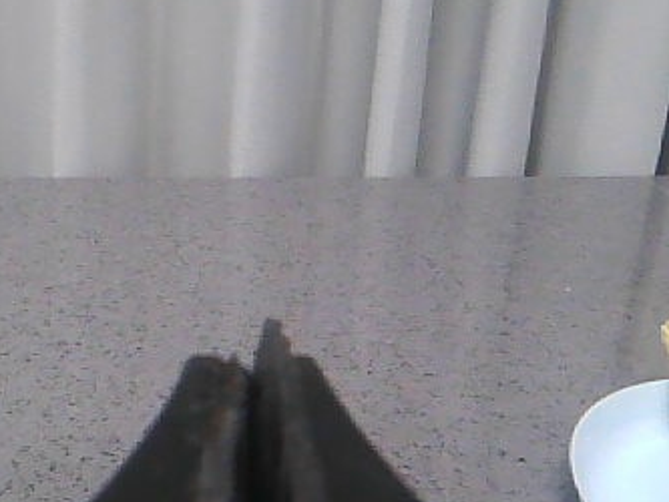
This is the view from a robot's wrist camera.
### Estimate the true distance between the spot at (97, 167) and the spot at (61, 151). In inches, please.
1.2 inches.

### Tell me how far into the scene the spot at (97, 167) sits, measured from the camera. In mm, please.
727 millimeters.

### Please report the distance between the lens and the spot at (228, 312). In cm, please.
54.2 centimeters.

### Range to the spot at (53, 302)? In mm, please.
536 millimeters.

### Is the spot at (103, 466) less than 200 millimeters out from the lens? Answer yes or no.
No.

